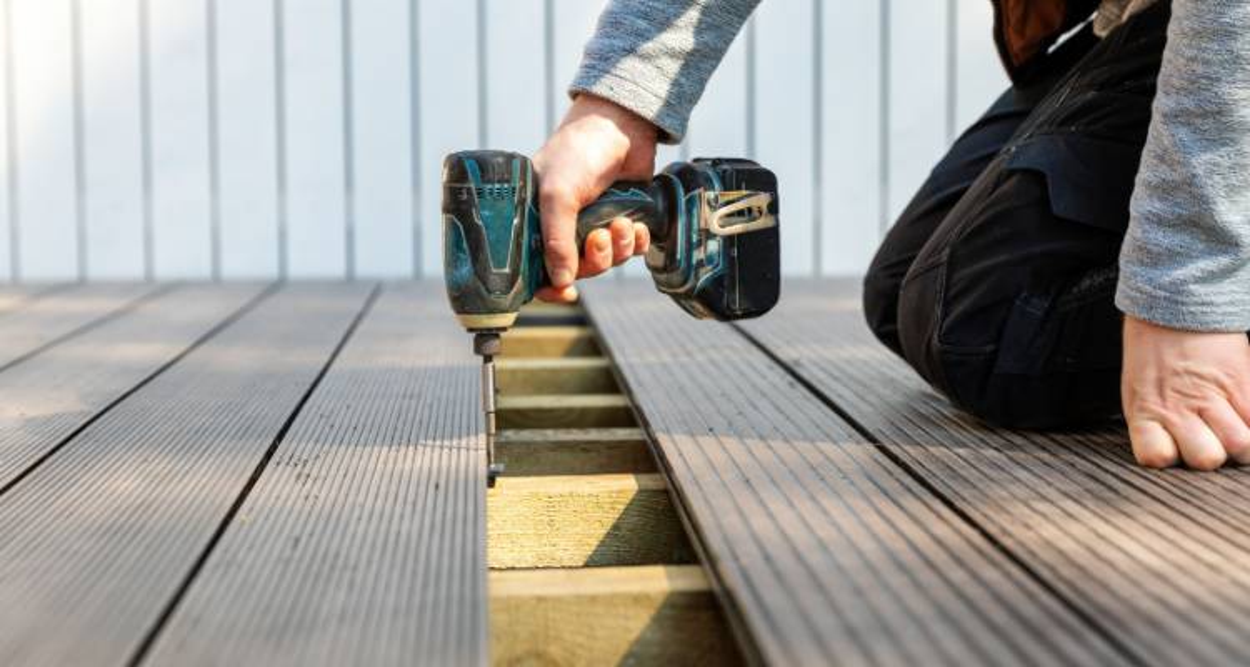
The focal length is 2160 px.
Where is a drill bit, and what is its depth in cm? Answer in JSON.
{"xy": [489, 396], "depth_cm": 148.3}
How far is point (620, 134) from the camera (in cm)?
155.8
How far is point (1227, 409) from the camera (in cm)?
139.3
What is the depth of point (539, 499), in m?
1.390
